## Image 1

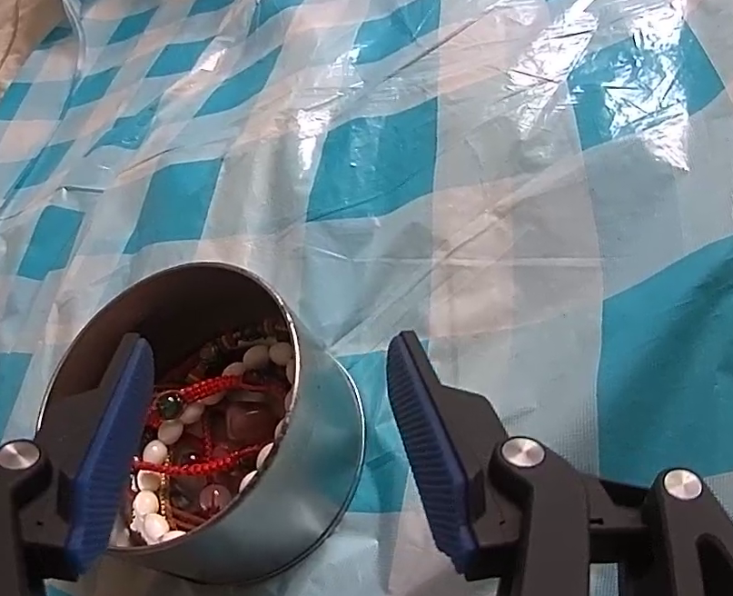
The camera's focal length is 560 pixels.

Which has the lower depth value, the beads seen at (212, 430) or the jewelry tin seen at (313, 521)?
The jewelry tin.
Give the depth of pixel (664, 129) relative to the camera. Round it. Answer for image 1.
15 cm.
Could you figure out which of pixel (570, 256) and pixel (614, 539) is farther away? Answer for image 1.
Pixel (570, 256).
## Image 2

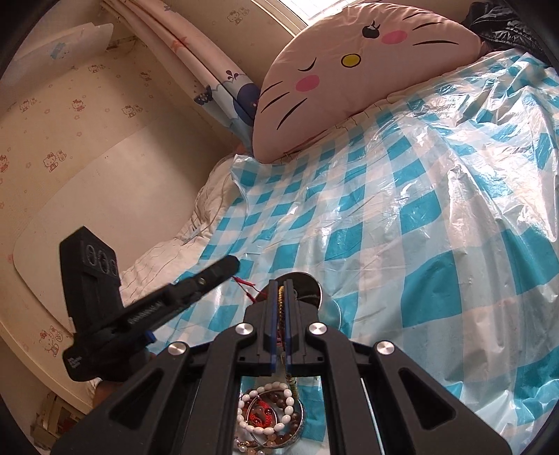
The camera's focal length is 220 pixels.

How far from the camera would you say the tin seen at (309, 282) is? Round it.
24 cm.
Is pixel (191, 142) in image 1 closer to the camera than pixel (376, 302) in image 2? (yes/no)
No.
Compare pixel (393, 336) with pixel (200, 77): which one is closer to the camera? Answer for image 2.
Pixel (393, 336).
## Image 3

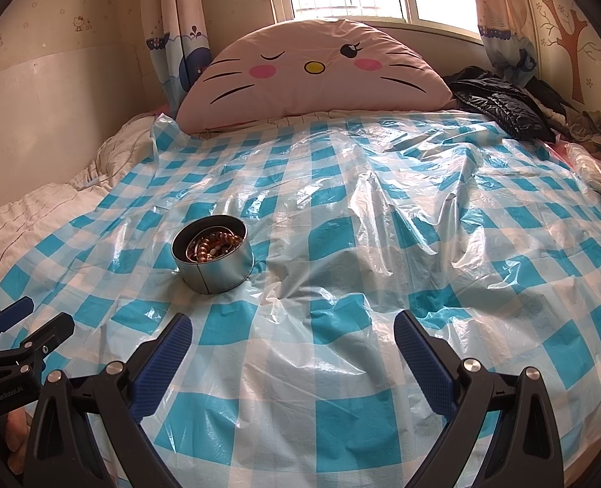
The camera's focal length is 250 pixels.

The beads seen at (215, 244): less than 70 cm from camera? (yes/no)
Yes.
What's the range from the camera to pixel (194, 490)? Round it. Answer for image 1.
16 cm.
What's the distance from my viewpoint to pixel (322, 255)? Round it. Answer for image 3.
28 cm.
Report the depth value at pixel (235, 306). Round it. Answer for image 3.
25 cm.
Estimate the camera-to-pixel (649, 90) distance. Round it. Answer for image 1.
17 cm.
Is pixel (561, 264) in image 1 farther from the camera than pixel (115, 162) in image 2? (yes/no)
No.
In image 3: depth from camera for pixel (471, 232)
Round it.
26 cm.
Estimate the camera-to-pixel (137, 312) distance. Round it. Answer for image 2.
10 cm.
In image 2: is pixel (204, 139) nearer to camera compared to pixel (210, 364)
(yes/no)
No.
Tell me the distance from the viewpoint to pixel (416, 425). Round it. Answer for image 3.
12 cm.
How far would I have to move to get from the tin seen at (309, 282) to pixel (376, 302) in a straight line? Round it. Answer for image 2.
8 cm.
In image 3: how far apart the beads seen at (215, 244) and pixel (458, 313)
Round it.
29 cm.
